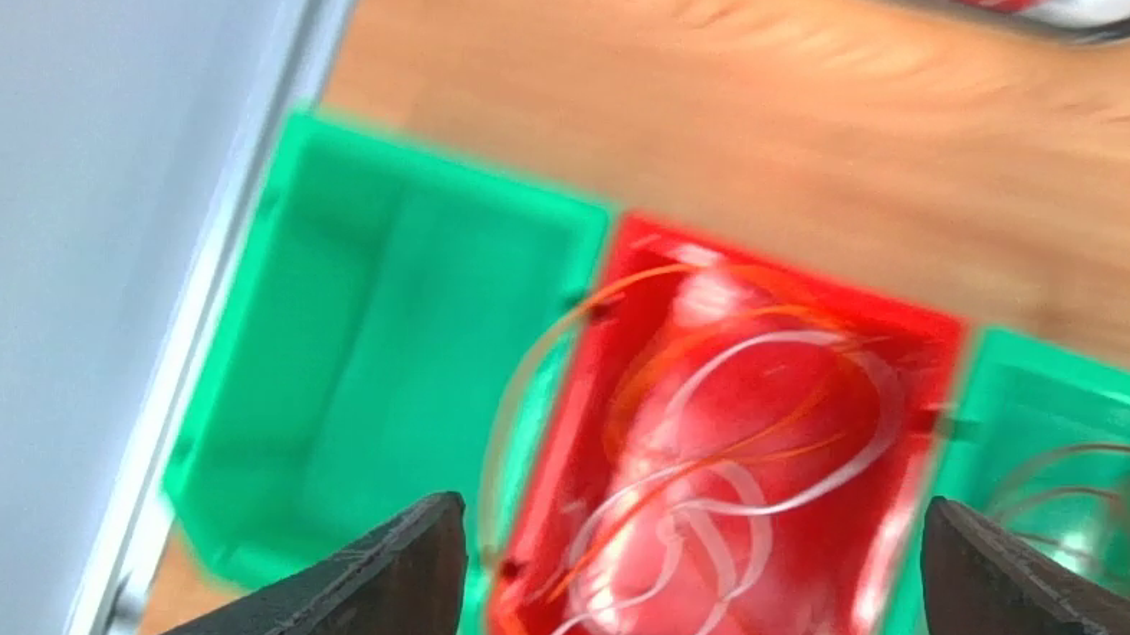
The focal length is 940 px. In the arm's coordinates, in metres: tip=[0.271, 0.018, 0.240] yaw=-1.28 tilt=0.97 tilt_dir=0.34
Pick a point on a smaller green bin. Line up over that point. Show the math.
Smaller green bin: at (358, 369)
Spot straight below the gripper: (738, 511)
Error right in the picture ~ -0.159 m
Error up in the picture ~ 0.057 m
Picture right, in the arm's axes = (cos(yaw), sin(yaw)) = (cos(-1.28), sin(-1.28)) = (0.287, -0.958)
Picture up, in the arm's axes = (-sin(yaw), cos(yaw)) = (0.958, 0.287)
Move = error right * picture right + error up * picture up = -0.159 * (0.287, -0.958) + 0.057 * (0.958, 0.287) = (0.009, 0.169) m
Goal = tip + move = (0.271, 0.018) + (0.009, 0.169) = (0.280, 0.187) m
Distance to move = sqrt(0.009**2 + 0.169**2) = 0.169 m
Lined up already (within 0.02 m)? 0.169 >= 0.02, so no
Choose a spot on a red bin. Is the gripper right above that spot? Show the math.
Red bin: at (856, 369)
Spot straight below the gripper: (738, 511)
Error right in the picture ~ 0.047 m
Error up in the picture ~ 0.056 m
Picture right, in the arm's axes = (cos(yaw), sin(yaw)) = (cos(-1.28), sin(-1.28)) = (0.287, -0.958)
Picture up, in the arm's axes = (-sin(yaw), cos(yaw)) = (0.958, 0.287)
Move = error right * picture right + error up * picture up = 0.047 * (0.287, -0.958) + 0.056 * (0.958, 0.287) = (0.067, -0.029) m
Goal = tip + move = (0.271, 0.018) + (0.067, -0.029) = (0.338, -0.011) m
Distance to move = sqrt(0.067**2 + (-0.029)**2) = 0.073 m
Lined up (within 0.02 m)? 0.073 >= 0.02, so no
